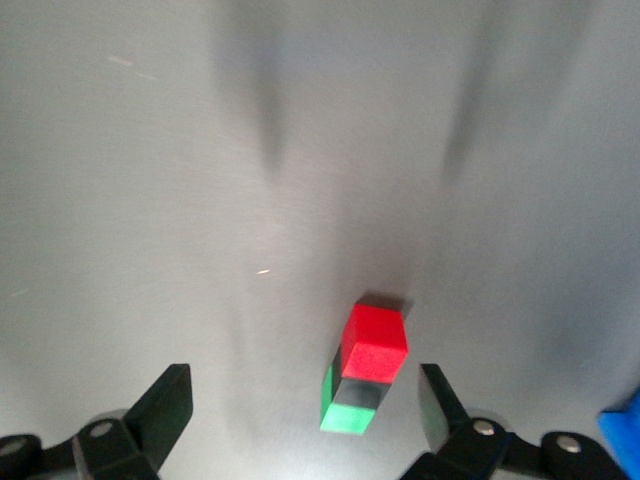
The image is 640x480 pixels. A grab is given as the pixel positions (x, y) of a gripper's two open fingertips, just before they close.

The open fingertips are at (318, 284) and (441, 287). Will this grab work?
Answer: No

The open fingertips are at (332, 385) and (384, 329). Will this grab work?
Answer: No

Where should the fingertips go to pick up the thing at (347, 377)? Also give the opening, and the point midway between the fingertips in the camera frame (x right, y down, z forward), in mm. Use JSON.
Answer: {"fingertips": [[301, 348], [409, 369]], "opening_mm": 80, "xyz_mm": [24, 82, 269]}

